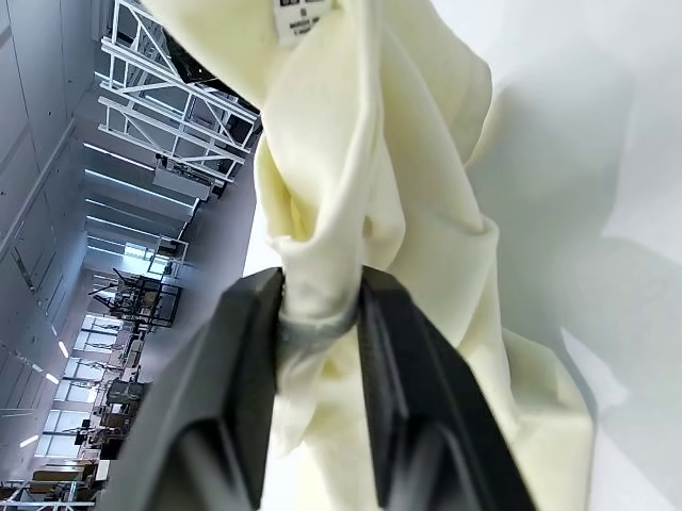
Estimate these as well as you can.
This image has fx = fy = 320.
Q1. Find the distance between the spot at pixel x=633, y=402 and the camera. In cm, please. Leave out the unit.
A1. 10.6

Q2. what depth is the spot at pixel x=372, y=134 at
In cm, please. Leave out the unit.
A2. 7.2

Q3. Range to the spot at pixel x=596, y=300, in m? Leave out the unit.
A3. 0.124

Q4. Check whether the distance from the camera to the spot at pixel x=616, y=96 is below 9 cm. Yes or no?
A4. no

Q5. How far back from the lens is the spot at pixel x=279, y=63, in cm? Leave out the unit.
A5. 8.5

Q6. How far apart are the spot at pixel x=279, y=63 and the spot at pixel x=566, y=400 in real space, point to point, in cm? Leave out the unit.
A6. 14.7

